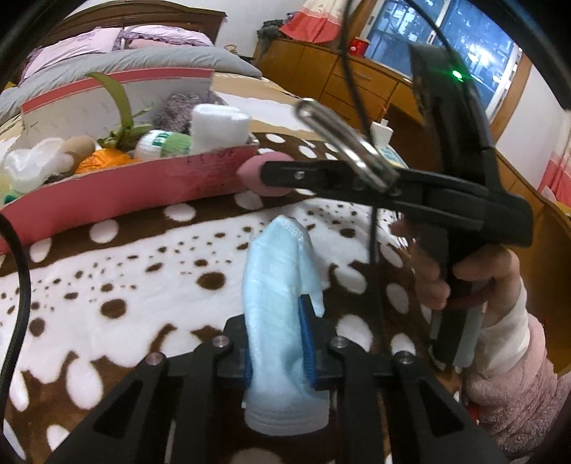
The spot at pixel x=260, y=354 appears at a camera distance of 3 in.
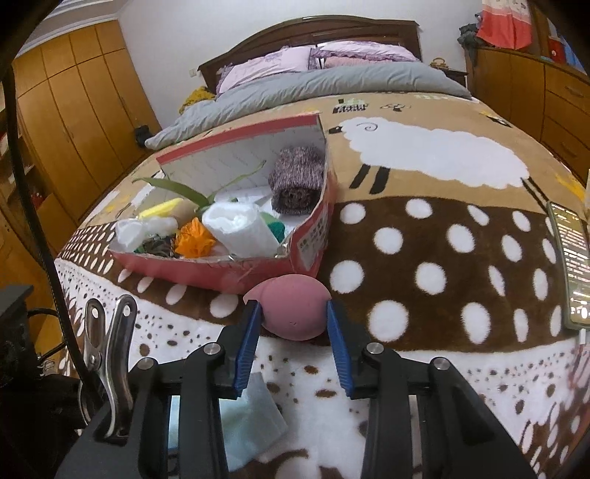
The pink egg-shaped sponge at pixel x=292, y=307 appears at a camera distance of 5 in.
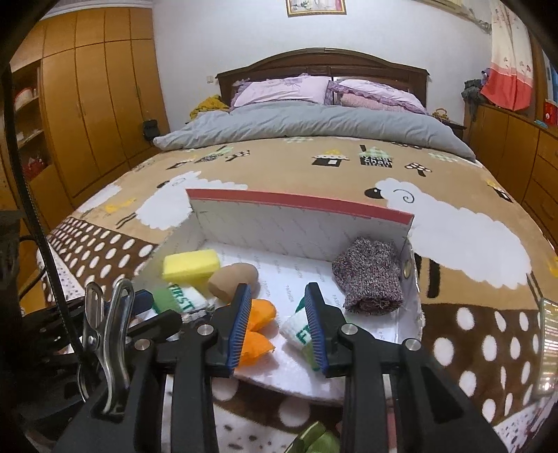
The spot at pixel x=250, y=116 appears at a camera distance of 39 in.
